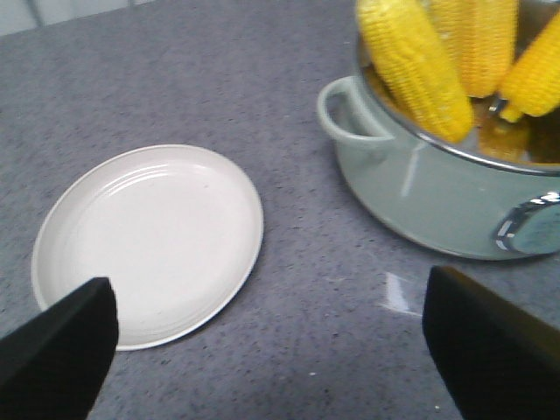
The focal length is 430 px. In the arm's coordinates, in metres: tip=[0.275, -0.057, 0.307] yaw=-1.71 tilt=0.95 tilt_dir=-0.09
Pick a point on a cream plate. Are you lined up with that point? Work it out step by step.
Cream plate: at (162, 220)
Where the gripper would land if lowered straight down: (283, 409)
Gap right in the image ~ -0.112 m
Gap up in the image ~ 0.160 m
Image right, in the arm's axes = (cos(yaw), sin(yaw)) = (cos(-1.71), sin(-1.71)) = (-0.139, -0.990)
Image up, in the arm's axes = (-sin(yaw), cos(yaw)) = (0.990, -0.139)
Move = gap right * image right + gap up * image up = -0.112 * (-0.139, -0.990) + 0.160 * (0.990, -0.139) = (0.174, 0.089) m
Target = tip + move = (0.275, -0.057) + (0.174, 0.089) = (0.449, 0.032) m
Length of the move = sqrt(0.174**2 + 0.089**2) = 0.195 m
Lined up (within 0.02 m)? 0.195 >= 0.02, so no
